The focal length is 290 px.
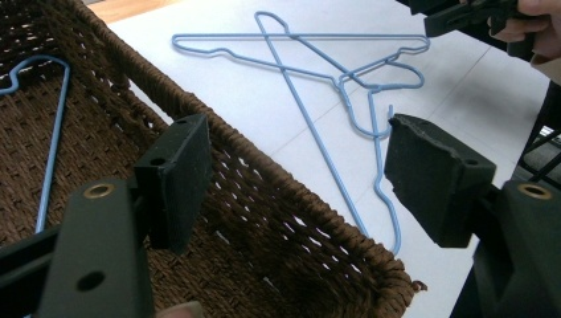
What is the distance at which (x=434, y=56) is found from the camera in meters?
0.448

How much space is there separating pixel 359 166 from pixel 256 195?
16.8 cm

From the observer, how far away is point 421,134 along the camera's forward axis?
0.094 m

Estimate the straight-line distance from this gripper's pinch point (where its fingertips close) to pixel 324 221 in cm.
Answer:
4.0

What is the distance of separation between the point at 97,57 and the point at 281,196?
0.646 ft

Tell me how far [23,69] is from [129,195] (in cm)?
32.7

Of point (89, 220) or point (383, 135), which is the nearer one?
point (89, 220)

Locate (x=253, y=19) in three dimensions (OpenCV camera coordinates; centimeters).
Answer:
(-4.2, -21.4, 43.7)

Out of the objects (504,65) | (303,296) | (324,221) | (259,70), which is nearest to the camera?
(324,221)

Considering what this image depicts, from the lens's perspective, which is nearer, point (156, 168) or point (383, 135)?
point (156, 168)

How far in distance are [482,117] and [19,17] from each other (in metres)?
0.528

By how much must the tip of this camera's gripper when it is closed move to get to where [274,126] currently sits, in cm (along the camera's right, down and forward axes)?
(-1.1, -3.1, 20.6)

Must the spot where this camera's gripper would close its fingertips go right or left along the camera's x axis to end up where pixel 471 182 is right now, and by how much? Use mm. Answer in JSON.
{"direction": "right", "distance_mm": 46}

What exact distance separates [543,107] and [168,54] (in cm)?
51.9

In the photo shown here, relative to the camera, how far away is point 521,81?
44.0 cm

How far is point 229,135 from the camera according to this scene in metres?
0.150

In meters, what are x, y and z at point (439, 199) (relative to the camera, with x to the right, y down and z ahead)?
(0.047, 0.012, 0.084)

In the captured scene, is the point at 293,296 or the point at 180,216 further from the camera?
the point at 293,296

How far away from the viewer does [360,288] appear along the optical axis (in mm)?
127

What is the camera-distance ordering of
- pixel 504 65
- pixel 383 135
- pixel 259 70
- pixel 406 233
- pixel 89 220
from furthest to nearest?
1. pixel 504 65
2. pixel 259 70
3. pixel 383 135
4. pixel 406 233
5. pixel 89 220

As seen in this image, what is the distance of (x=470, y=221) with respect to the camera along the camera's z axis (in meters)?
0.080

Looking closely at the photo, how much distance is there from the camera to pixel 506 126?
0.372 m

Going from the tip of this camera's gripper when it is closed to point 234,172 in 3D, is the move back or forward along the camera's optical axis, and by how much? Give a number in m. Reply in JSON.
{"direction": "forward", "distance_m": 0.059}

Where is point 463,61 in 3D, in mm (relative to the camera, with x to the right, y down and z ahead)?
(290, -154, 451)

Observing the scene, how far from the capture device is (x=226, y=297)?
0.669 feet

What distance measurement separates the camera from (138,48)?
14.06 inches

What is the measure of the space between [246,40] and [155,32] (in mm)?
122
